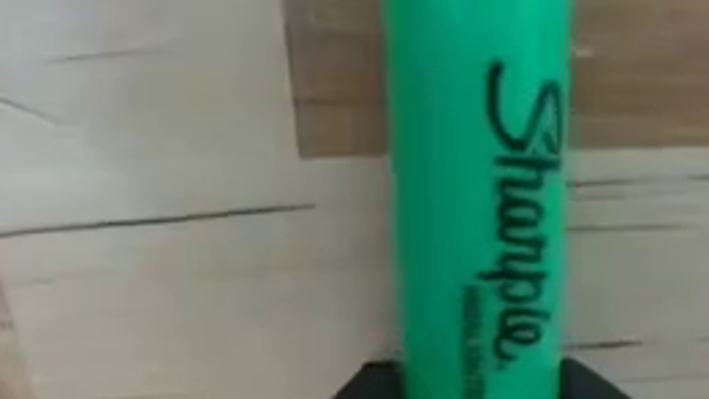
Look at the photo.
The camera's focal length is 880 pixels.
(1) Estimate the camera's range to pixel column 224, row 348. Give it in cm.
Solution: 9.8 centimeters.
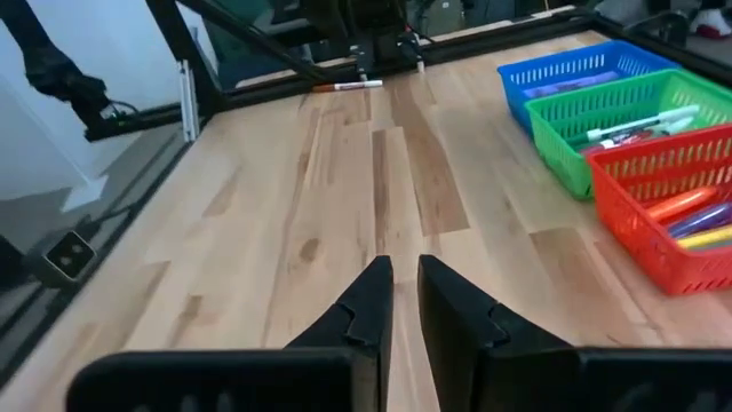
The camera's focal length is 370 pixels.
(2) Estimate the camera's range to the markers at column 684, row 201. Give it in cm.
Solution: 28.9 centimeters.
